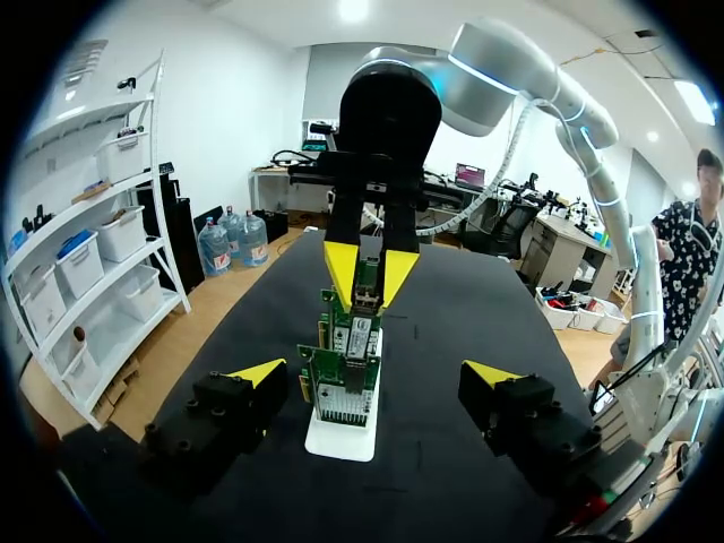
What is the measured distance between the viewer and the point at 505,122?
2256 mm

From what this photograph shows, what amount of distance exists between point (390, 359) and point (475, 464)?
20.7cm

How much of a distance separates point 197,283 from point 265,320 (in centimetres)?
170.3

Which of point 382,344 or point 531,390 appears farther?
point 382,344

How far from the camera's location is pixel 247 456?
0.187m

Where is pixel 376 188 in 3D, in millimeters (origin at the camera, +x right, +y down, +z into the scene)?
(3, -79, 202)

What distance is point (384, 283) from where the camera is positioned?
0.553ft

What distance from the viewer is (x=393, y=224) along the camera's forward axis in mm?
193

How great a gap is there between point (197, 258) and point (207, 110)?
1375 millimetres

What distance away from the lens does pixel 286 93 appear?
2277 mm

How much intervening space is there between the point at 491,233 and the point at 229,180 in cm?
252.6

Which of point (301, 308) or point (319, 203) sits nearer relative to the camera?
point (301, 308)

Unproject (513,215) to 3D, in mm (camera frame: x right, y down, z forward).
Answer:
(1169, -511, 1700)

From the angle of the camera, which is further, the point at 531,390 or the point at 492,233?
the point at 492,233

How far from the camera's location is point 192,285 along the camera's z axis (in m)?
1.508

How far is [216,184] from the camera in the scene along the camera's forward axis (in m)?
1.852

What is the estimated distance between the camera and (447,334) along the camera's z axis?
410 mm

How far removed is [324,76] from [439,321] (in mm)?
3488

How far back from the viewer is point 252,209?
254.4 cm

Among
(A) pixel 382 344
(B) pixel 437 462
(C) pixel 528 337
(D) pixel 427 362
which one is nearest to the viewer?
(B) pixel 437 462

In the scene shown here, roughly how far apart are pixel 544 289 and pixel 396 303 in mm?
1817

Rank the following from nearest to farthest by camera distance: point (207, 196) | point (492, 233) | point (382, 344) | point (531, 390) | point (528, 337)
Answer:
point (531, 390) < point (382, 344) < point (528, 337) < point (492, 233) < point (207, 196)

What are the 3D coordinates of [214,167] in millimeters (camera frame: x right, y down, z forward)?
(-1528, -1046, 1744)
